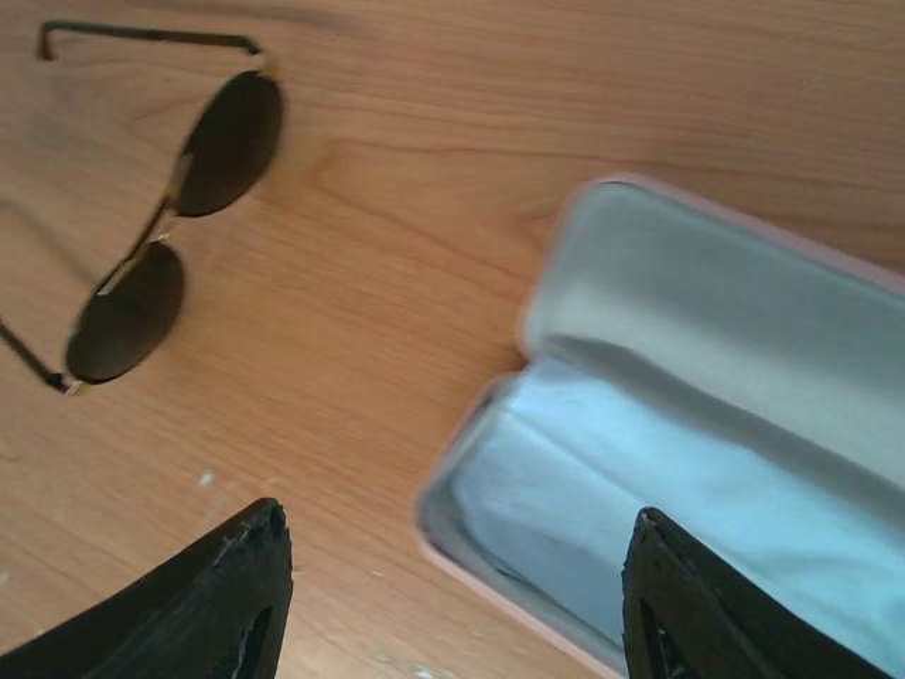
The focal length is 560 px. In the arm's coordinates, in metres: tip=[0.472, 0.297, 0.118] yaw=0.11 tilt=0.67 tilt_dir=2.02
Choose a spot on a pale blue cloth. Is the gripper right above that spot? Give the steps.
Pale blue cloth: at (552, 491)
Where the gripper would land: (529, 474)
Gap right in the image ≈ 0.006 m
Gap up in the image ≈ -0.006 m
Image right, in the arm's axes = (cos(yaw), sin(yaw)) = (cos(0.11), sin(0.11)) = (0.994, 0.110)
Image up, in the arm's axes = (-sin(yaw), cos(yaw)) = (-0.110, 0.994)
Move = gap right × image right + gap up × image up = 0.006 × (0.994, 0.110) + (-0.006) × (-0.110, 0.994) = (0.007, -0.005) m
Goal = tip + move = (0.472, 0.297) + (0.007, -0.005) = (0.479, 0.292) m
Length of the move = √(0.007² + (-0.005)²) = 0.009 m
Lined up (within 0.02 m)? 0.009 < 0.02, so yes
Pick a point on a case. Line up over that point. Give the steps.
Case: at (765, 335)
Where the gripper would land: (529, 474)
Gap right in the image ≈ 0.076 m
Gap up in the image ≈ 0.044 m
Image right, in the arm's axes = (cos(yaw), sin(yaw)) = (cos(0.11), sin(0.11)) = (0.994, 0.110)
Image up, in the arm's axes = (-sin(yaw), cos(yaw)) = (-0.110, 0.994)
Move = gap right × image right + gap up × image up = 0.076 × (0.994, 0.110) + 0.044 × (-0.110, 0.994) = (0.071, 0.052) m
Goal = tip + move = (0.472, 0.297) + (0.071, 0.052) = (0.543, 0.349) m
Length of the move = √(0.071² + 0.052²) = 0.088 m
Lined up before the move (within 0.02 m)? 0.088 ≥ 0.02, so no
